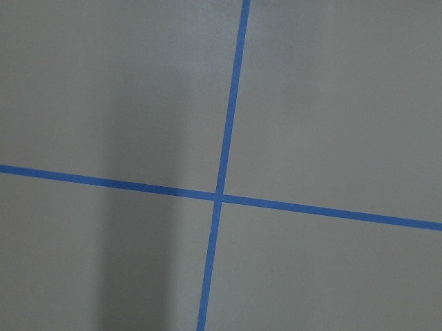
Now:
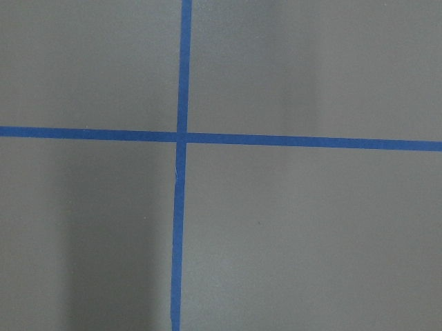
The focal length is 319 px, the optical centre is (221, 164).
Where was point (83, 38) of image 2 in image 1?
[152, 115]
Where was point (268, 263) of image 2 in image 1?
[276, 303]
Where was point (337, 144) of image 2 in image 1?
[339, 215]
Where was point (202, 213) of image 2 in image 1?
[228, 258]
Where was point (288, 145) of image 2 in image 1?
[300, 212]
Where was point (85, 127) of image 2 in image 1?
[146, 183]
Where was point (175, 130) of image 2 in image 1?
[214, 191]
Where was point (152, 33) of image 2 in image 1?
[205, 116]
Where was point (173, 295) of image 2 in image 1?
[198, 321]
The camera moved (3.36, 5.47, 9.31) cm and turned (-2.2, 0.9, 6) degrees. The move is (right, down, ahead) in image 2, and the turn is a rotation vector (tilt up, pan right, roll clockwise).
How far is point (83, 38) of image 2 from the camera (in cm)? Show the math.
Match in image 1: (152, 115)
Lens distortion: small
With the camera's turn undone = (152, 115) rotated by (2.2, -0.9, -6) degrees = (141, 110)
Shift in y = 110 - 38 = 72 px
Pixels from centre = 110 - 164 = -54 px
Depth = (focal length * move down - pixels from centre * move ahead) / shift = (319 * 5.47 - (-54) * 9.31) / 72 = (1744.93 - (-502.74)) / 72 = 2247.67 / 72 = 31.2 cm
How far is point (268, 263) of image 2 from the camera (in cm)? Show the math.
Match in image 1: (276, 303)
Lens distortion: small
With the camera's turn undone = (276, 303) rotated by (2.2, -0.9, -6) degrees = (283, 282)
Shift in y = 282 - 263 = 19 px
Pixels from centre = 282 - 164 = 118 px
Depth = (focal length * move down - pixels from centre * move ahead) / shift = (319 * 5.47 - 118 * 9.31) / 19 = (1744.93 - 1098.58) / 19 = 646.35 / 19 = 34.0 cm
